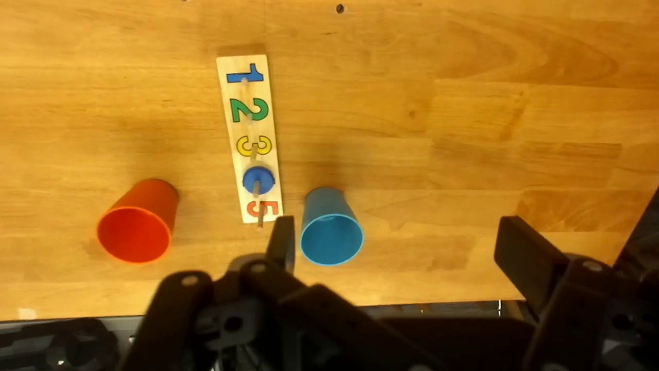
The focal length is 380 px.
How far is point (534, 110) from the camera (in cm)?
48.6
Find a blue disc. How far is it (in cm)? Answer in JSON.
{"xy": [257, 173], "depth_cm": 46.4}
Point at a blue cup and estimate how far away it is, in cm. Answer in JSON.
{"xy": [332, 233], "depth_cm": 49.8}
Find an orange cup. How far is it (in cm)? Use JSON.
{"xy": [136, 224], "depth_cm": 47.3}
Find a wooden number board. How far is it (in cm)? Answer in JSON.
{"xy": [243, 73], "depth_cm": 42.0}
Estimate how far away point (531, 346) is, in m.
0.08
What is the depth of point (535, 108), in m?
0.48
